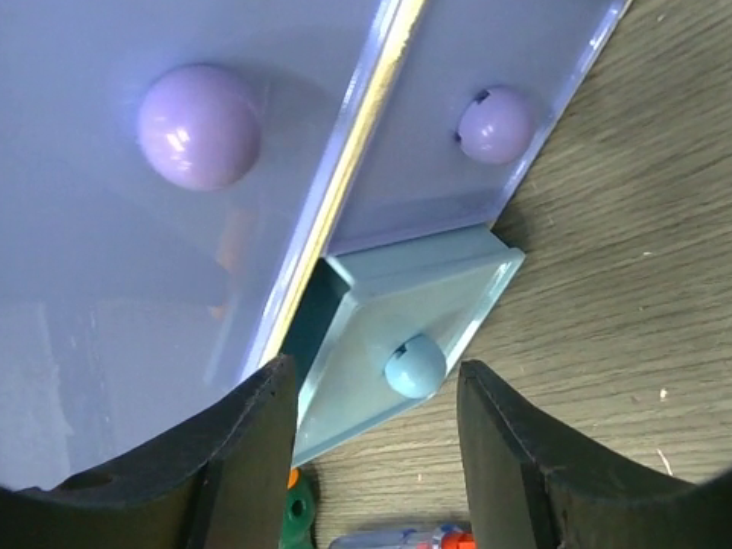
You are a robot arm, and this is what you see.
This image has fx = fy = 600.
Please verify whether the lens is less than 0.078 meters from the spot at pixel <387, 297>. Format: JSON
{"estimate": false}

At what distance from the camera does the spot at pixel <366, 2> appear, in m? Round it. Format: JSON
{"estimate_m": 0.10}

I want to know how far the spot at pixel <510, 321> is from the camera. Report lengths in m. Round it. Format: JSON
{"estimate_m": 0.20}

Which is farther from the spot the photo was taken from, the spot at pixel <560, 104> or the spot at pixel <283, 75>? Format: JSON
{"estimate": "spot at pixel <560, 104>"}

